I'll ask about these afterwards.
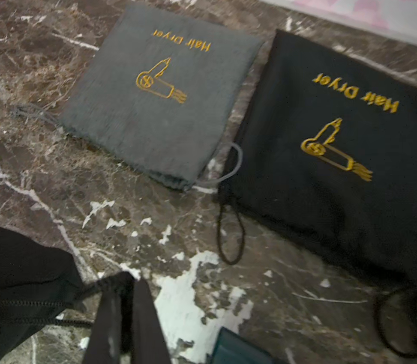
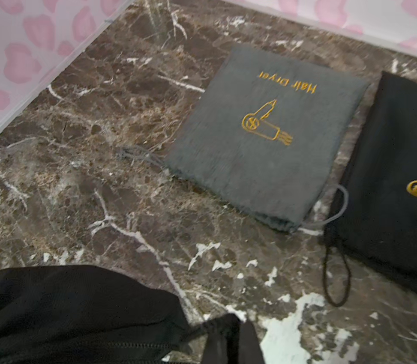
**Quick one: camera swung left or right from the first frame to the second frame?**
left

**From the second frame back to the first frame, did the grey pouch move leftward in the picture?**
yes

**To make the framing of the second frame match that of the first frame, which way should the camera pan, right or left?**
right

